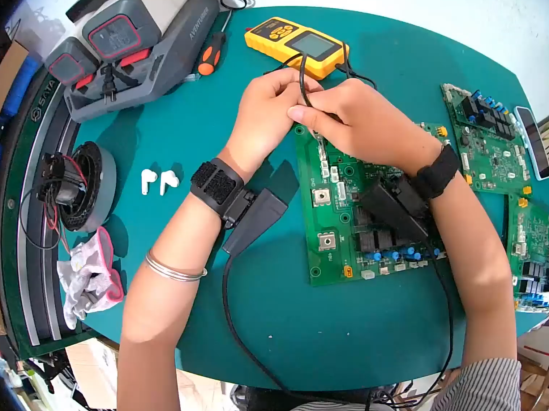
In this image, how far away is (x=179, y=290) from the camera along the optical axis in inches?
7.31

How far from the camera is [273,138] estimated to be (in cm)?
18.6

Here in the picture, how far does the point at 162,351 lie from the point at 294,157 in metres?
0.25

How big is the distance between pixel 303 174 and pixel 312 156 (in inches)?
0.89

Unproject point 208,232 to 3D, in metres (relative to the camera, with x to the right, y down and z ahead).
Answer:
(-0.060, 0.024, 0.193)

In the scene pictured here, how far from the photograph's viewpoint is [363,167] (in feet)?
0.73

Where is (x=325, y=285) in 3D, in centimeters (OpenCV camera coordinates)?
(5.0, 8.2, 21.1)

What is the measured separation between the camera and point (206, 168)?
16.9cm

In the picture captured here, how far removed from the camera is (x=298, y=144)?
0.766 feet

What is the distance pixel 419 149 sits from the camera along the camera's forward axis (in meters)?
0.15

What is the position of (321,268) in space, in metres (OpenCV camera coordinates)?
(0.047, 0.064, 0.213)

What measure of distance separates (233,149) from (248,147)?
0.01 meters

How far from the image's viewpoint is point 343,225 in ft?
0.71

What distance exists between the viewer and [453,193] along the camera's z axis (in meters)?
0.15

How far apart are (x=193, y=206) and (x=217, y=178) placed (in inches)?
1.33

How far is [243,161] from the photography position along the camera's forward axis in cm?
18.1

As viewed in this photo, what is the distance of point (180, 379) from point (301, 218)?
2.539ft
